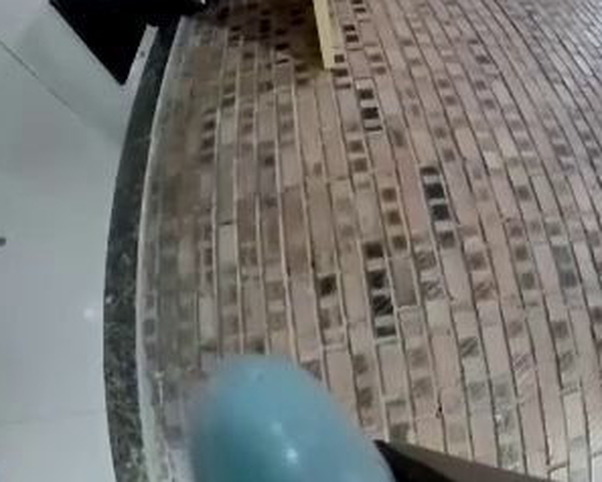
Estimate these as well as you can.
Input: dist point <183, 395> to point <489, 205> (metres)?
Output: ~0.887 metres
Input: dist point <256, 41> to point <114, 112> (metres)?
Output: ~0.548 metres
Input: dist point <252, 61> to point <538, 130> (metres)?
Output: ~0.941 metres
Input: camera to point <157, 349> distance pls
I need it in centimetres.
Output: ~72.2 centimetres
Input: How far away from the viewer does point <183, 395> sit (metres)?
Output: ~0.666 metres
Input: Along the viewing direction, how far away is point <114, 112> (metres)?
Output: ~0.966 metres
